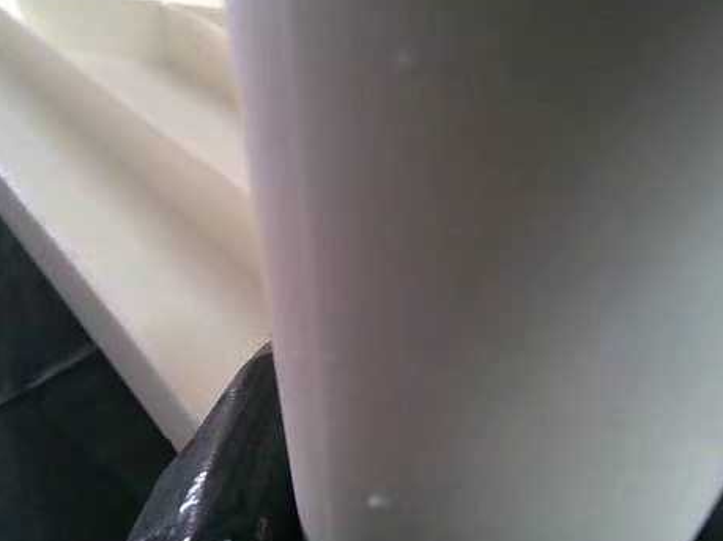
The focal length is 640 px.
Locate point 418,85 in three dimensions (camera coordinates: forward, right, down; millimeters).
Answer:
(48, 4, -14)

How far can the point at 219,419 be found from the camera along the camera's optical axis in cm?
6.8

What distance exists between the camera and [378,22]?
0.155 ft

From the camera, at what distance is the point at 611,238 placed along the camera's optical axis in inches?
1.98

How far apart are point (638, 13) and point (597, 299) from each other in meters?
0.023

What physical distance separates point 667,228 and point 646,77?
0.012m

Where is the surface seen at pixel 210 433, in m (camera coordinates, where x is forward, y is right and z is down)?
(0.067, -0.016, 0.017)

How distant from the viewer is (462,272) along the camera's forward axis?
5.4 cm

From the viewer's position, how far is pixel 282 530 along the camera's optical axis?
60 mm

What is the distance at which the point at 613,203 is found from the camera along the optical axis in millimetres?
49

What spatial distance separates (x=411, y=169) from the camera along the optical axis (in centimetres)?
5.1

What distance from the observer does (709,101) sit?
4.5 cm

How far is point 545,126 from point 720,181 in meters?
0.015

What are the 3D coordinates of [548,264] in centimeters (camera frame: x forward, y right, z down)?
(5.2, 1.6, 0.0)

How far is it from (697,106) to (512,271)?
1.9 centimetres

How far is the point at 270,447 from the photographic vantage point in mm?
64

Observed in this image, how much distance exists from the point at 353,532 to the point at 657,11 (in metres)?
0.049
